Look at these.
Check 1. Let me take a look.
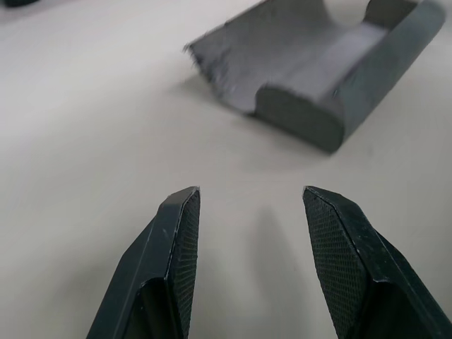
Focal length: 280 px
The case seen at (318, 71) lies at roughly 7.9 inches from the camera.
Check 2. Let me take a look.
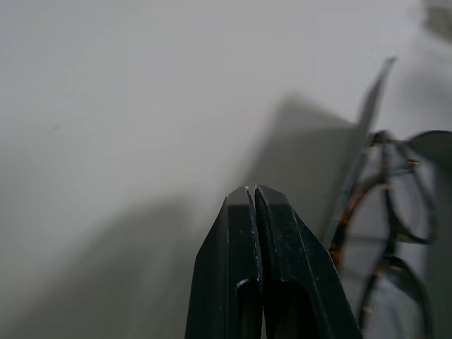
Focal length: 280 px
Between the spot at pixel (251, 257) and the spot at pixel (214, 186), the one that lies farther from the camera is the spot at pixel (214, 186).
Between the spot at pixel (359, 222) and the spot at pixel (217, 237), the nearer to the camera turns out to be the spot at pixel (217, 237).
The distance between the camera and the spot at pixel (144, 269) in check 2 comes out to 4.0 inches.
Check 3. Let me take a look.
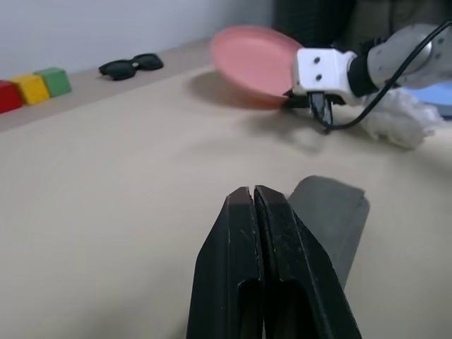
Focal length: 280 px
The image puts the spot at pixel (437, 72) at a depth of 10.1 inches.
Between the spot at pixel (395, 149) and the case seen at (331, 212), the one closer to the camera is the case seen at (331, 212).
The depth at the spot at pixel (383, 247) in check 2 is 5.0 inches.
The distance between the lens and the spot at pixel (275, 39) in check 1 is 8.3 inches.
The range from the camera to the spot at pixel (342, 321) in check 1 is 2.8 inches.
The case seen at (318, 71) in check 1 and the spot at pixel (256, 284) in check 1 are 6.3 inches apart.
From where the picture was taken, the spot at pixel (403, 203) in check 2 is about 5.5 inches away.
